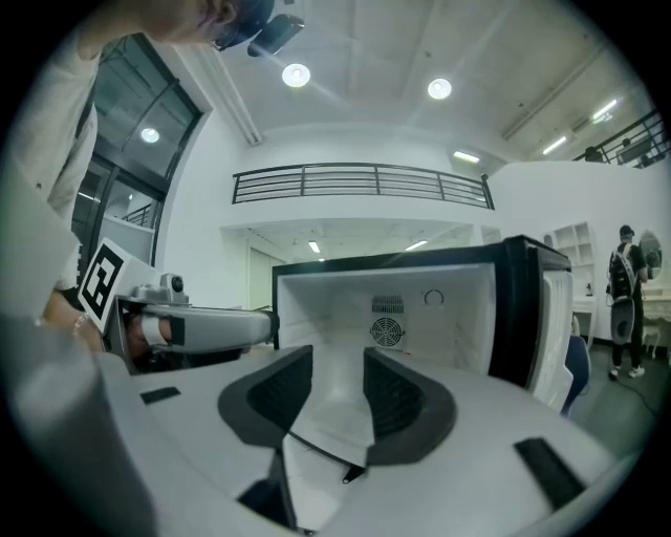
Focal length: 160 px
Can you tell if the spot at (366, 209) is more than 5 ft away from the camera? Return JSON.
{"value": true}
Farther one, the spot at (466, 264) or the spot at (228, 287)? Return JSON.
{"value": "spot at (228, 287)"}
When you look at this picture and think about how far things are from the camera, which would you say is nearer, the spot at (338, 231) or the spot at (322, 217)? Return JSON.
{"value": "spot at (322, 217)"}
Which sits further from the lens, the spot at (420, 241) or the spot at (219, 158)? Return JSON.
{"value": "spot at (420, 241)"}
